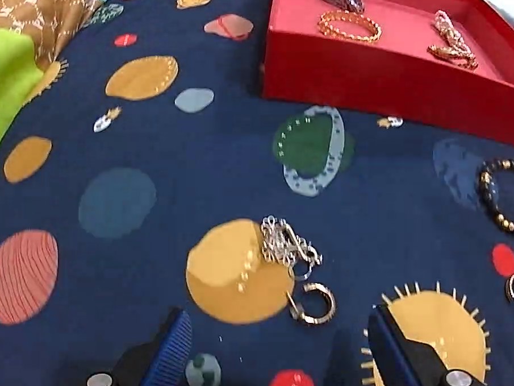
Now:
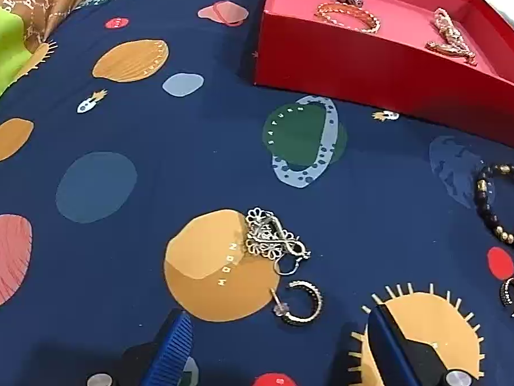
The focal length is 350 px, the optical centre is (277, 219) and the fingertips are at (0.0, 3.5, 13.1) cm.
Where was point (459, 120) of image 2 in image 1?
[462, 122]
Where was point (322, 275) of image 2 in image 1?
[334, 278]
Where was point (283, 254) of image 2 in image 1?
[297, 259]
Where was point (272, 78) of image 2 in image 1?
[280, 91]
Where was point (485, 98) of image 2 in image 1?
[486, 100]
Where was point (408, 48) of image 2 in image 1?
[410, 57]
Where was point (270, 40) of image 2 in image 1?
[275, 55]
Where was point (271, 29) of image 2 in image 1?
[276, 45]
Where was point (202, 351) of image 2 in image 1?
[223, 351]
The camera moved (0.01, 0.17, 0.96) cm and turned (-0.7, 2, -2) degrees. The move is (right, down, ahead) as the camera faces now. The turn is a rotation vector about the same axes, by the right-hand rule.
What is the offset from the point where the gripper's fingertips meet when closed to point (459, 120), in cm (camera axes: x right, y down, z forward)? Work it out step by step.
Same point in image 1: (462, 122)
Lens distortion: too large to triangulate
Depth ≈ 20.2 cm
Right of the camera ≈ 12.0 cm
Down from the camera ≈ -6.5 cm
From the fingertips = (right, down, depth) − fingertips = (12.0, -6.5, 20.2) − (0.0, 3.5, 13.1) = (12.0, -10.0, 7.1) cm
Between the fingers? no
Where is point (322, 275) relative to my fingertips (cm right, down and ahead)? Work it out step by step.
Same point in image 1: (334, 278)
Lens distortion: small
With the camera's turn undone = (334, 278) rotated by (0.7, -2, 2) degrees = (319, 275)
Disparity in x = 319 − 322 = -3 px, too small to triangulate
Depth ≈ 14.1 cm
Right of the camera = (x − centre x) × depth / focal length = (322 − 277) × 14.1 / 350 = 1.8 cm
Down from the camera = (y − centre y) × depth / focal length = (275 − 219) × 14.1 / 350 = 2.3 cm
From the fingertips = (right, down, depth) − fingertips = (1.8, 2.3, 14.1) − (0.0, 3.5, 13.1) = (1.8, -1.2, 1.0) cm
Between the fingers? maybe
